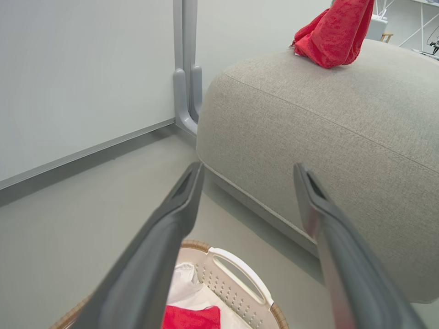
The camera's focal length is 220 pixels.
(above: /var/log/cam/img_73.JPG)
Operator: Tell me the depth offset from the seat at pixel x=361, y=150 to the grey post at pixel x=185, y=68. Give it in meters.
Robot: About 0.425 m.
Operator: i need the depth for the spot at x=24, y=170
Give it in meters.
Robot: About 0.543 m.
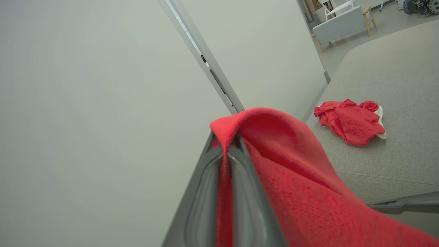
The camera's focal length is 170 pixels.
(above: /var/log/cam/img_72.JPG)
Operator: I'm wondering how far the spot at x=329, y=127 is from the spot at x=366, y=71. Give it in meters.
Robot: About 0.421 m.
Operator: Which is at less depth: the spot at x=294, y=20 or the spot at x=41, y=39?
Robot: The spot at x=41, y=39.
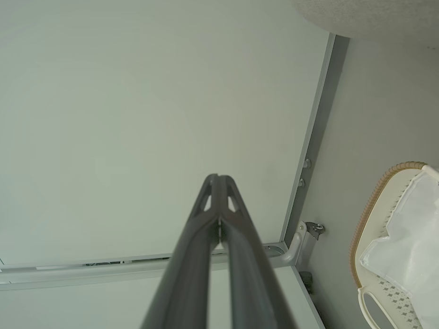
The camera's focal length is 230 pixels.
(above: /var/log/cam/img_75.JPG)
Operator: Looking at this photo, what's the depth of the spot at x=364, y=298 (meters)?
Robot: About 0.479 m.
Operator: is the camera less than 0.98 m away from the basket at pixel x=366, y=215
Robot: Yes.
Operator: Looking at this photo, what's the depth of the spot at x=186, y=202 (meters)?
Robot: About 0.865 m.
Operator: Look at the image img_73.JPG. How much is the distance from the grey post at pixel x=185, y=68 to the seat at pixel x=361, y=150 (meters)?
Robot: About 0.600 m.
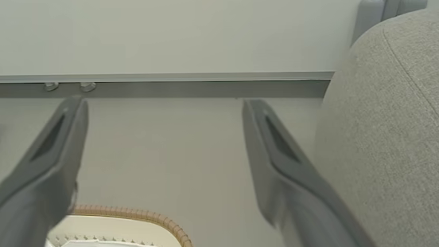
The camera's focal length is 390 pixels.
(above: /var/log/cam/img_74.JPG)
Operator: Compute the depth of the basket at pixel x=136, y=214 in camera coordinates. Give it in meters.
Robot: About 0.467 m.
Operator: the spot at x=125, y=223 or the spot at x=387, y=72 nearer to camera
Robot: The spot at x=387, y=72.
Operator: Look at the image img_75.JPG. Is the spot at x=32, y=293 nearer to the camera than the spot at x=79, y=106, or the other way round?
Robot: The spot at x=79, y=106.
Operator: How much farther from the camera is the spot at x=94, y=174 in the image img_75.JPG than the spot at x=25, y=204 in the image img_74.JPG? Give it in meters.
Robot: 0.686 m.
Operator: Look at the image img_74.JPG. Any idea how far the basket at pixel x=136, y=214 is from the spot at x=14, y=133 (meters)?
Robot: About 0.502 m.
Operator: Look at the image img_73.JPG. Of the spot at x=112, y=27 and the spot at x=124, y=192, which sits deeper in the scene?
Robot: The spot at x=124, y=192.
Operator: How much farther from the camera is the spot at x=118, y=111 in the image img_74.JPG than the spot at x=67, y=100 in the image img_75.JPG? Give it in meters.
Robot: 0.218 m.
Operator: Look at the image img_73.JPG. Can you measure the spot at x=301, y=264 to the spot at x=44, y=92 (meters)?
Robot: About 0.681 m.
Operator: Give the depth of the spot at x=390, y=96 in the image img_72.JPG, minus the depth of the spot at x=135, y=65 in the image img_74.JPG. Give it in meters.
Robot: -0.293 m.
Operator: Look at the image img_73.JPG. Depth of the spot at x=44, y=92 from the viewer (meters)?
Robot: About 0.498 m.
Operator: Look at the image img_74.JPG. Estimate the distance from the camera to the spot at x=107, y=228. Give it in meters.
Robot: About 0.484 m.
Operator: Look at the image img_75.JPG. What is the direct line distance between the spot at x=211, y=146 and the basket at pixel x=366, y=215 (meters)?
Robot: About 0.480 m.
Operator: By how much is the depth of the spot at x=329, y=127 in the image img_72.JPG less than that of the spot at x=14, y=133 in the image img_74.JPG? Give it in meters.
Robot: 0.266 m.
